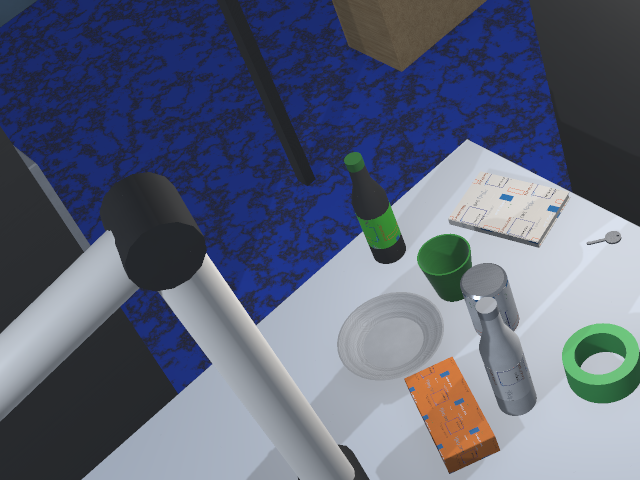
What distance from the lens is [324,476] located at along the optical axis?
161.0cm

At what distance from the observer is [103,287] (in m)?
1.272

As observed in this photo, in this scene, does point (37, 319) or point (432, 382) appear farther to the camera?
point (432, 382)

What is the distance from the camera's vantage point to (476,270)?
1901 millimetres

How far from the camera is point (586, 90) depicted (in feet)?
7.510

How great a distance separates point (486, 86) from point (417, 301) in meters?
1.654

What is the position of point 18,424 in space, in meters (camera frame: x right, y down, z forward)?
(-0.671, 0.411, 2.710)

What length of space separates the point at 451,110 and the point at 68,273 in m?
2.359

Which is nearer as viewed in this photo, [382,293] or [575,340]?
[575,340]

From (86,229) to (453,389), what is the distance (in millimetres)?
2040

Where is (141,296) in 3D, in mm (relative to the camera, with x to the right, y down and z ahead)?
(-497, 157, 3391)

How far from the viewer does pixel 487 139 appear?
133.53 inches

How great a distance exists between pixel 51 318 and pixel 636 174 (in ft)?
4.632

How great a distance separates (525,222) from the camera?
2.068m

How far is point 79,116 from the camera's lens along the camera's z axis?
13.337 ft

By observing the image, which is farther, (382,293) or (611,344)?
(382,293)

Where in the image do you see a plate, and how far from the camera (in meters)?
[390,336], 2.004 meters

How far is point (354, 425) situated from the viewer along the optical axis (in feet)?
6.269
